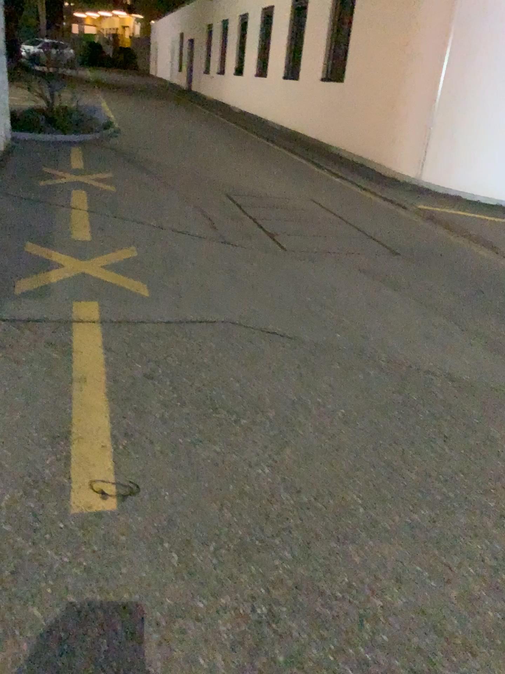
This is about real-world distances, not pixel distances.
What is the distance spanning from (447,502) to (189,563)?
1.05 m

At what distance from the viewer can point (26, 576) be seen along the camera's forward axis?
5.31 ft

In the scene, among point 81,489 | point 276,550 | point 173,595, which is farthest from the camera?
point 81,489

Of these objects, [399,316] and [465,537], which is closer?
[465,537]

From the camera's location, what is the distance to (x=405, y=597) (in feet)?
5.67

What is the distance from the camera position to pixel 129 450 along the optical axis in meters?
2.19

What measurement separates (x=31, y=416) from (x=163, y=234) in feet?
9.12

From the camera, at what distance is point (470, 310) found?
167 inches

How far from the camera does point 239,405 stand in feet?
8.54

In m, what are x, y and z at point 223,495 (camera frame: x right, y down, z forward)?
(-0.10, 0.60, 2.04)

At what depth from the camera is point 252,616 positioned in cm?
160

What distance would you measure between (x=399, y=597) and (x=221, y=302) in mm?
2282

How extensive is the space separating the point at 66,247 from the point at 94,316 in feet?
4.03

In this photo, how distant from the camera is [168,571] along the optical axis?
1692 mm

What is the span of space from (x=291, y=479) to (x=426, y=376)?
1321mm

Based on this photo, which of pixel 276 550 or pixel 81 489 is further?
pixel 81 489

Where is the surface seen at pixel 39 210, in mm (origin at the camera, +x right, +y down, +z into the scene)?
(-1873, -1050, 4945)

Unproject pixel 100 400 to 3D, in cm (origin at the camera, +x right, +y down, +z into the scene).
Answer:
(-67, 31, 247)

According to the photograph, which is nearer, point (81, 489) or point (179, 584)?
point (179, 584)

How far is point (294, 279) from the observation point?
4285 millimetres

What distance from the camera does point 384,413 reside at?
272 cm

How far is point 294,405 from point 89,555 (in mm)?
1232

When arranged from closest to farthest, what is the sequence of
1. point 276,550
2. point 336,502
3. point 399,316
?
point 276,550, point 336,502, point 399,316
